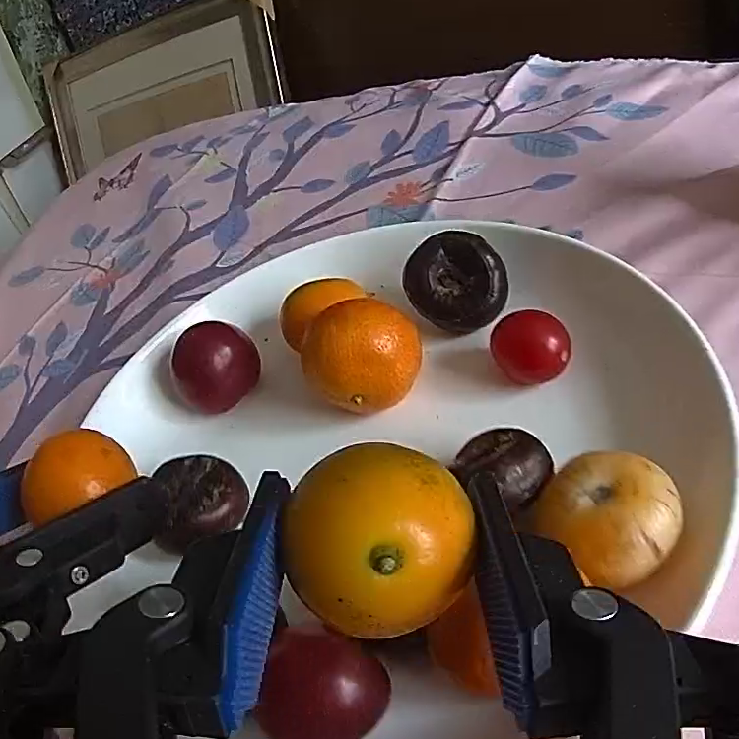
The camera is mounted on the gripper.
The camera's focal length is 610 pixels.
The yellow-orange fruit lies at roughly ten centimetres from the camera.
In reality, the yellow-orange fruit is three centimetres wide.
